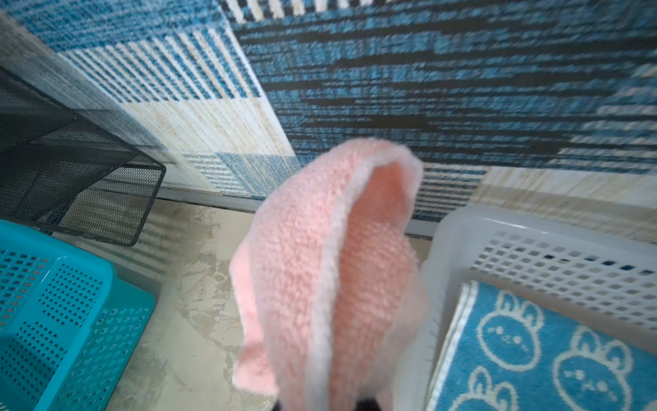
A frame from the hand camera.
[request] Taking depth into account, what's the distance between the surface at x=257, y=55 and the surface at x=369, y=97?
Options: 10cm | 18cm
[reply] 10cm
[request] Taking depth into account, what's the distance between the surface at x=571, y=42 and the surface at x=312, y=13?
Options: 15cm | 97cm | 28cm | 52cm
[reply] 15cm
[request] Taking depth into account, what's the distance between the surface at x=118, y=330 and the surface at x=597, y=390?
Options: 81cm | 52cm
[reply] 52cm
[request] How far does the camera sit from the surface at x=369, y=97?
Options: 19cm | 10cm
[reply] 19cm
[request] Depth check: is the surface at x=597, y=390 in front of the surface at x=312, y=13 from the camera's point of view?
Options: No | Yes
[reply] No
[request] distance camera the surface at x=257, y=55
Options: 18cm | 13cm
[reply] 18cm
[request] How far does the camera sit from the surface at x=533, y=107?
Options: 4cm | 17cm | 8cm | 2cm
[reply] 17cm
